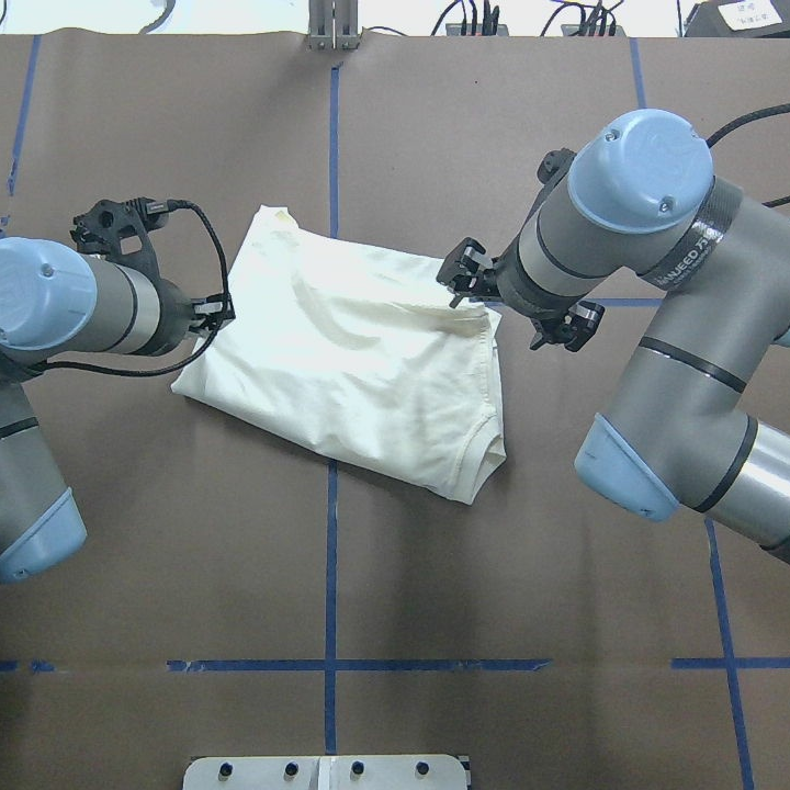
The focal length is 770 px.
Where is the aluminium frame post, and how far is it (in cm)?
(333, 25), 99.1 cm
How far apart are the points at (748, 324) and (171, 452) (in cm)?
57.3
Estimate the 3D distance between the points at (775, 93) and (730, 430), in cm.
73.9
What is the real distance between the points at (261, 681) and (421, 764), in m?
0.170
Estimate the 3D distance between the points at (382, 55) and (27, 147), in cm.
47.6
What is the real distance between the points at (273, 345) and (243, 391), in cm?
6.6
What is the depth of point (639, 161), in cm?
46.5
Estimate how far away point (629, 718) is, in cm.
73.9
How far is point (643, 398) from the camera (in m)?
0.514
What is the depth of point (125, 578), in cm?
78.8
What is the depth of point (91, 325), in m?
0.559
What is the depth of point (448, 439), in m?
0.816
